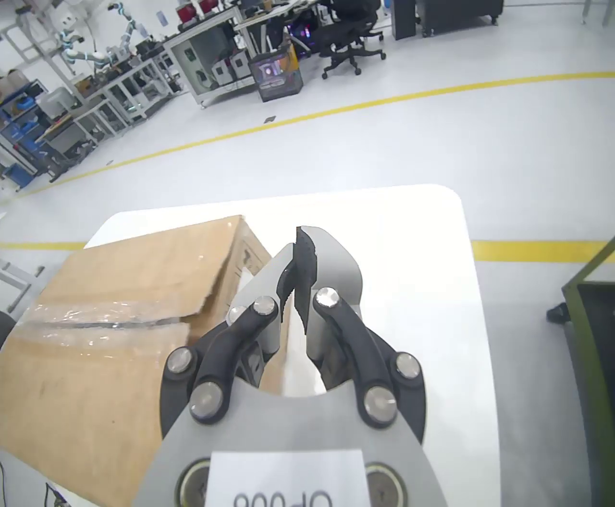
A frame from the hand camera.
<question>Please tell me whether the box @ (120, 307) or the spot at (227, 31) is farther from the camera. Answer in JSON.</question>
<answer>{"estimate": "spot at (227, 31)"}</answer>
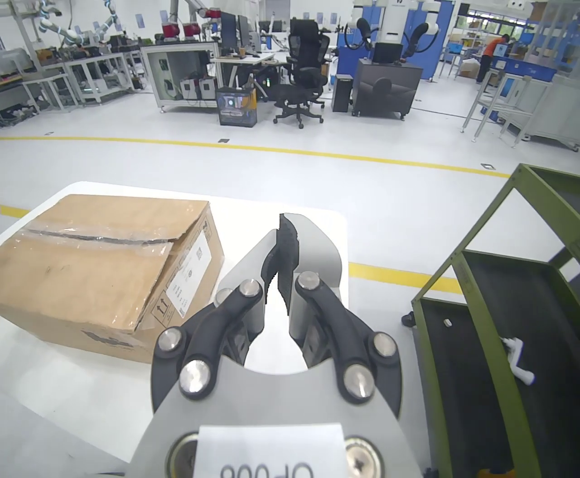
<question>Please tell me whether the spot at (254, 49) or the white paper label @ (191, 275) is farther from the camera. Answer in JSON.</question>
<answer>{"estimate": "spot at (254, 49)"}</answer>
